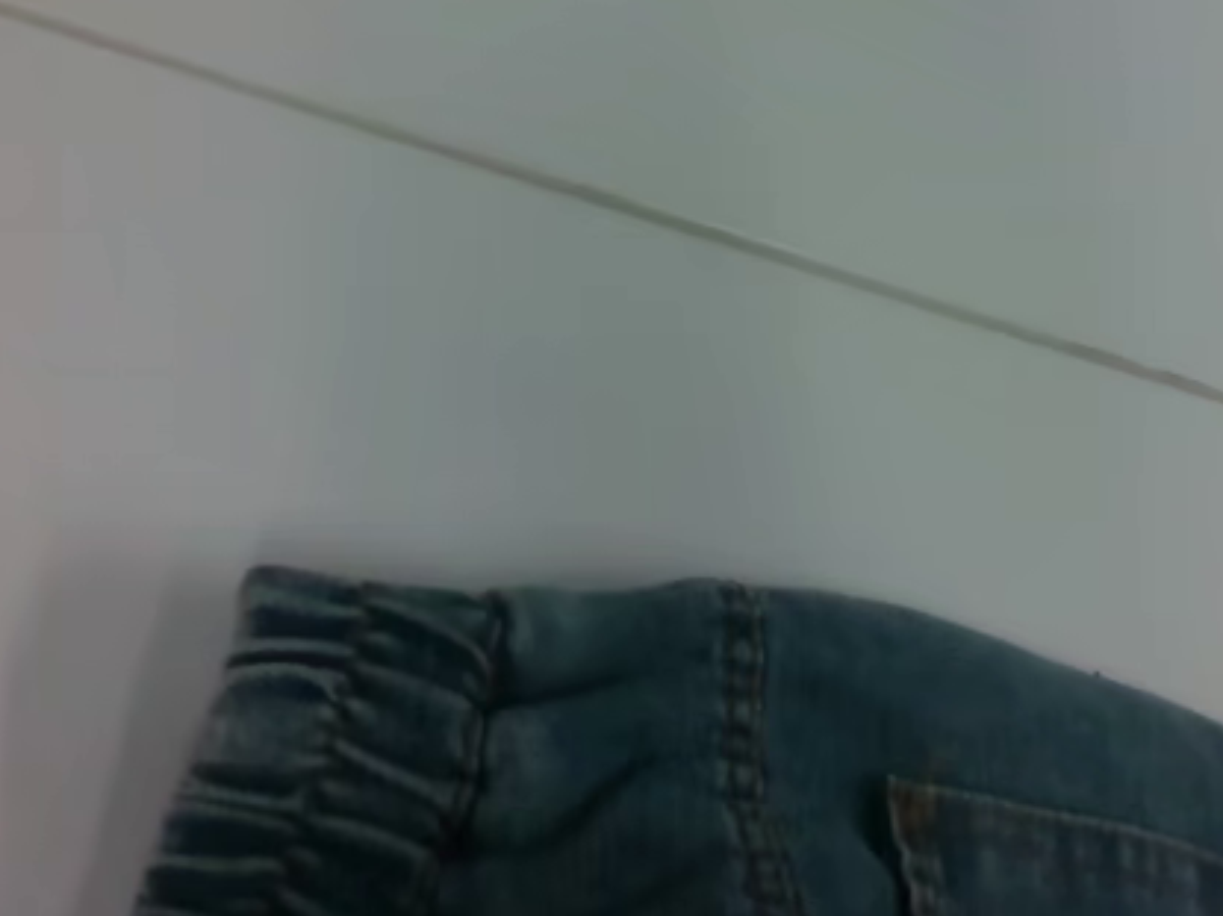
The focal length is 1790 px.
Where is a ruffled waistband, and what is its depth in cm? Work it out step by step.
Location: (319, 787)
Edge pixels: (194, 757), (448, 843)
Apparent size = √((448 - 194)² + (843 - 757)²) = 268 px
Real size ≈ 4.1 cm
Distance from the camera = focal length · real size / apparent size = 1790 · 4.1 / 268 = 27.4 cm
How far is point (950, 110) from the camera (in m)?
0.466
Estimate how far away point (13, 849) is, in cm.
24.9
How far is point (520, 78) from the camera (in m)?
0.383
